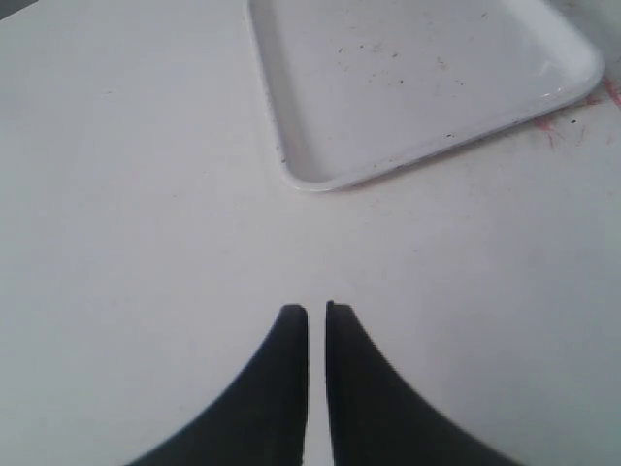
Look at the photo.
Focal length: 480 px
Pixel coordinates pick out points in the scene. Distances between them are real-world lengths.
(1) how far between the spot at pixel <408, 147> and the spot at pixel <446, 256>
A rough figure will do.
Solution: ~9 centimeters
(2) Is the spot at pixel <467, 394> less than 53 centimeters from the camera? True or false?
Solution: True
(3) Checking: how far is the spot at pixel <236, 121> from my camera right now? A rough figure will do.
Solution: ~41 centimeters
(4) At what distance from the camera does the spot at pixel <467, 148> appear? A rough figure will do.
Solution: ~34 centimeters
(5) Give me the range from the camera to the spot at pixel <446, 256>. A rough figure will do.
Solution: ~29 centimeters
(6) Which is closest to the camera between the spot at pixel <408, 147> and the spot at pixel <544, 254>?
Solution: The spot at pixel <544, 254>
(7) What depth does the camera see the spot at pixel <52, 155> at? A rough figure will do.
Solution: ~45 centimeters
